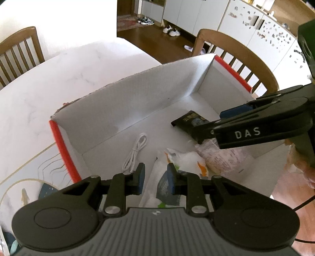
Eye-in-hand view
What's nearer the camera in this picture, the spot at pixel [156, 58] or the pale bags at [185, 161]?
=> the pale bags at [185, 161]
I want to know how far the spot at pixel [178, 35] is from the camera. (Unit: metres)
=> 1.934 metres
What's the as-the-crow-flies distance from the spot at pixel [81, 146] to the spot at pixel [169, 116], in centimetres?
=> 16.5 centimetres
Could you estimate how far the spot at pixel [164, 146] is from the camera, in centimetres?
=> 24.8 centimetres
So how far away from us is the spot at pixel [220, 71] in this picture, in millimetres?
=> 240 millimetres
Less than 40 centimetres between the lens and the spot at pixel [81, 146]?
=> yes
